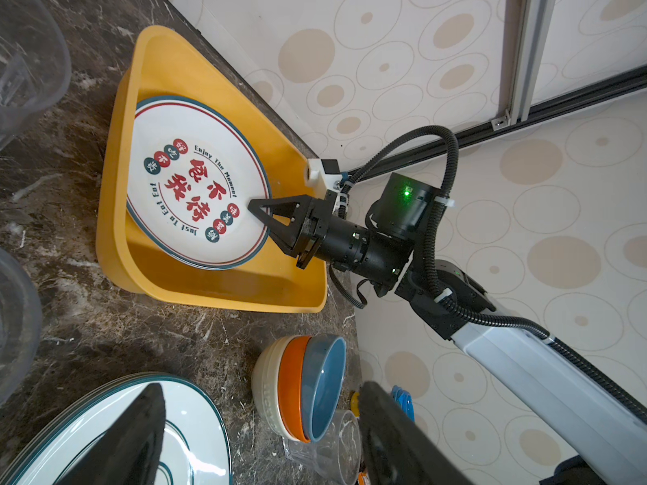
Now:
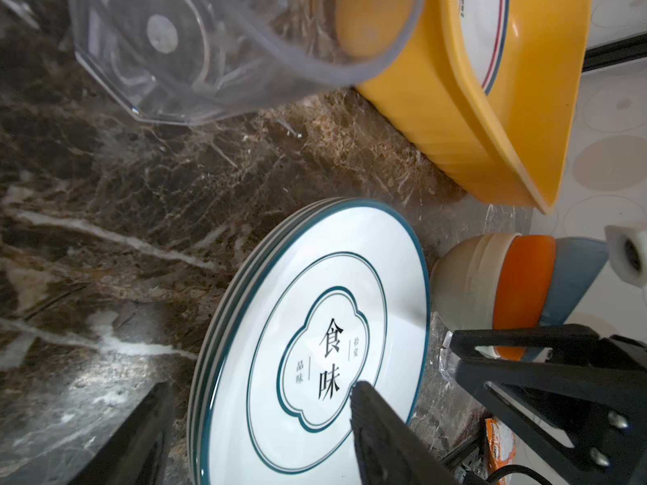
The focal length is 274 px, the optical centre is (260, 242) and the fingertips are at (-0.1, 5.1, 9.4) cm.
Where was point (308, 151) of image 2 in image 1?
[84, 346]
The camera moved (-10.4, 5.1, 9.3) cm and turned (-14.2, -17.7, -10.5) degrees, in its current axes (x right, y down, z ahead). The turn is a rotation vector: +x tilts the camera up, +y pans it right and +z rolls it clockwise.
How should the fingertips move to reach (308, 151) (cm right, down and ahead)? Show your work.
Same point in image 1: (84, 346)
Lens distortion: small
With the camera's turn undone = (84, 346) rotated by (14.2, 17.7, 10.5) degrees = (184, 245)
Disparity in x = 184 − 308 = -124 px
Pixels from centre = 184 − 260 = -76 px
Depth = (focal length × move right − pixels from centre × move ahead) ÷ disparity = (274 × (-10.4) − (-76) × 9.3) ÷ (-124) = (-2849.6 − (-706.8)) ÷ (-124) = -2142.8 ÷ (-124) = 17.3 cm
Right of the camera ≈ 3.0 cm
Down from the camera ≈ -5.4 cm
Offset = (right, down, depth) − fingertips = (3.0, -5.4, 17.3) − (-0.1, 5.1, 9.4) = (3.1, -10.5, 7.9) cm
Would closing now pinch that exact spot? no
